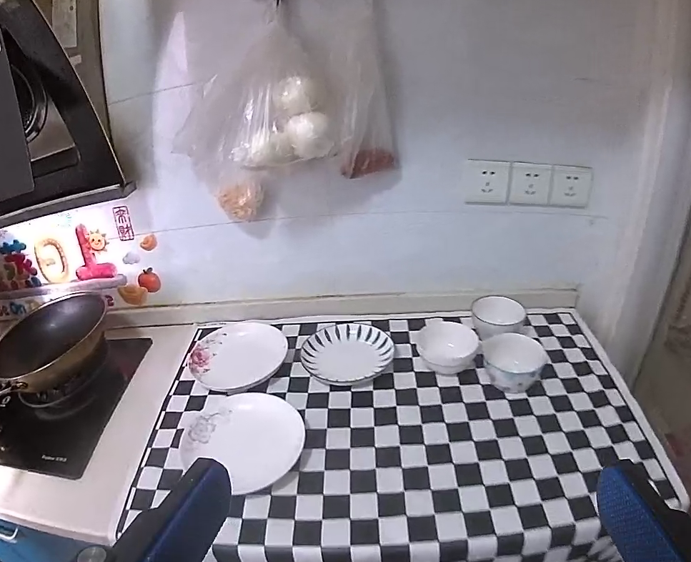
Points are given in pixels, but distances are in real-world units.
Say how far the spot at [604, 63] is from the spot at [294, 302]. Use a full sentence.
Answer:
The 3D distance between the spot at [604, 63] and the spot at [294, 302] comes to 800 millimeters.
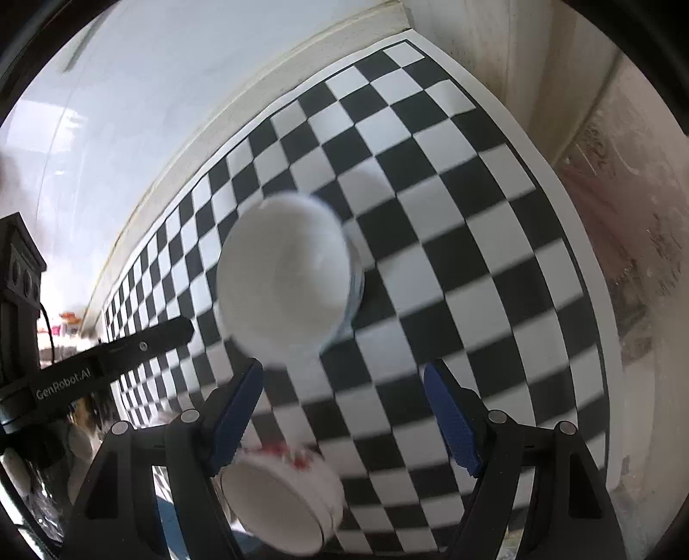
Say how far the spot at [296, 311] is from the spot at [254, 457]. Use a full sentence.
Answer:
The 3D distance between the spot at [296, 311] and the spot at [254, 457] comes to 134 millimeters.
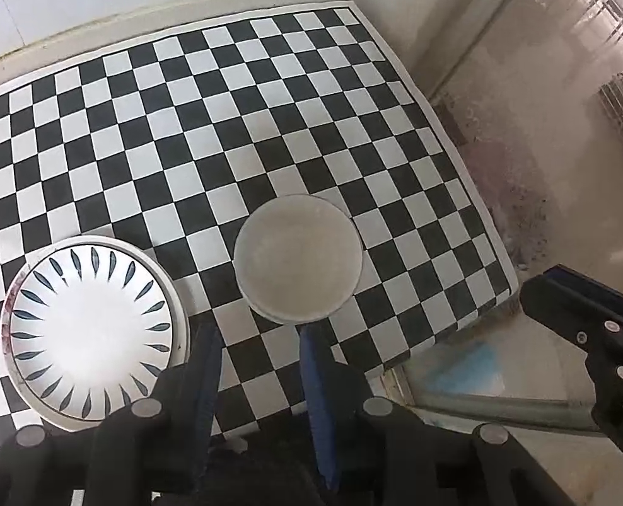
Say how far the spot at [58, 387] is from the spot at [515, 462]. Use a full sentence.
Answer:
The 3D distance between the spot at [58, 387] and the spot at [515, 462] comes to 389 millimeters.
